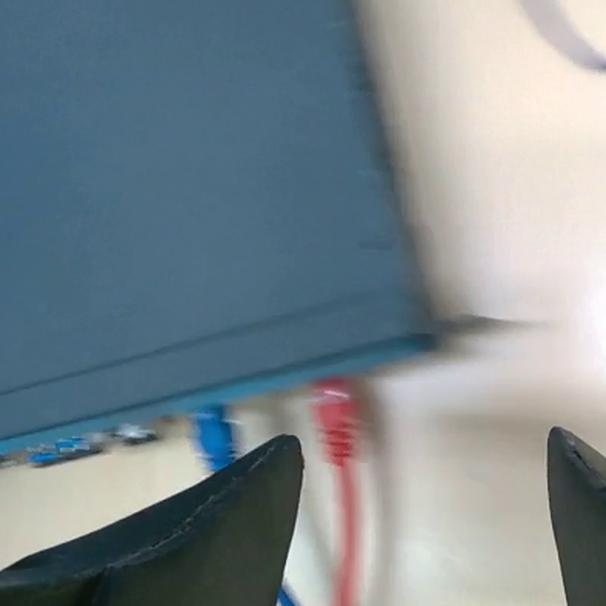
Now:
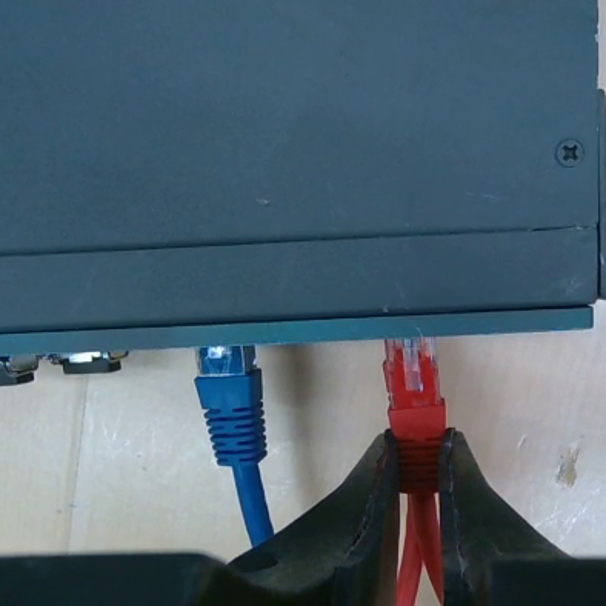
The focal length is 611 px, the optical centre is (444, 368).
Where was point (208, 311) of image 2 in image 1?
[175, 385]
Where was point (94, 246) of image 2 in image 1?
[109, 357]
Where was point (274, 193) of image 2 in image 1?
[202, 305]
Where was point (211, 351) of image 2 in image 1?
[196, 415]
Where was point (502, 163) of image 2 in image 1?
[330, 259]
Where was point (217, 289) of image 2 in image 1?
[179, 371]
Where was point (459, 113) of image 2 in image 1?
[298, 234]
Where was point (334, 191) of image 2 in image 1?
[235, 297]
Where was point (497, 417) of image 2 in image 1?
[411, 436]
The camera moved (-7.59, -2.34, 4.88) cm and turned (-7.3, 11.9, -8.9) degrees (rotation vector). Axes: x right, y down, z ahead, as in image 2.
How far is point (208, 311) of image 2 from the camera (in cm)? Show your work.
Match in image 1: (175, 385)
Lens distortion: small
With the camera's turn undone = (175, 385) rotated by (7.3, -11.9, 8.9) degrees = (9, 246)
Shift in x = 9 - 208 = -199 px
Pixels from centre = 9 - 444 = -435 px
Depth = (focal length * move right - pixels from centre * move ahead) / shift = (611 * (-7.59) - (-435) * 4.88) / (-199) = (-4637.49 - (-2122.8)) / (-199) = -2514.69 / (-199) = 12.6 cm
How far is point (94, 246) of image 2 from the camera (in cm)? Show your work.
Match in image 1: (109, 357)
Lens distortion: small
With the camera's turn undone = (109, 357) rotated by (7.3, -11.9, 8.9) degrees = (-74, 198)
Shift in x = -74 - 94 = -168 px
Pixels from centre = -74 - 444 = -518 px
Depth = (focal length * move right - pixels from centre * move ahead) / shift = (611 * (-7.59) - (-518) * 4.88) / (-168) = (-4637.49 - (-2527.84)) / (-168) = -2109.65 / (-168) = 12.6 cm
